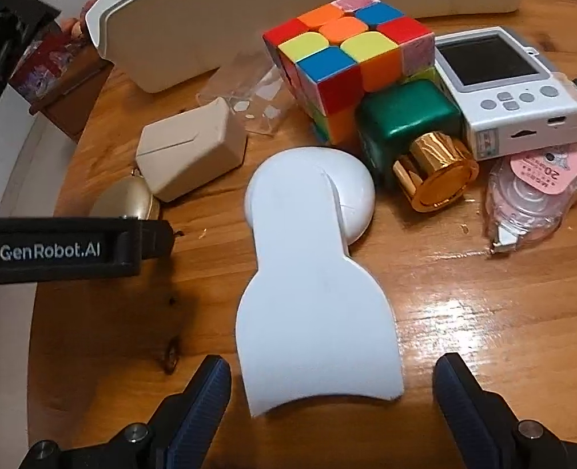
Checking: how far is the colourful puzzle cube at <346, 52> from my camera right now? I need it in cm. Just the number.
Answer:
11.7
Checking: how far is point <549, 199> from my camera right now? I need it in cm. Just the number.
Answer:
10.7
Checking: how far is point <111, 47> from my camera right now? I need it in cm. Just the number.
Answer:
18.9
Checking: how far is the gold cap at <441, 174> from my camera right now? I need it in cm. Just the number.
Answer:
11.2
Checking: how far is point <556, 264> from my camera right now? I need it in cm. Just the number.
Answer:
10.9
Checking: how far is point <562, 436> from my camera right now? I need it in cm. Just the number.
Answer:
8.2
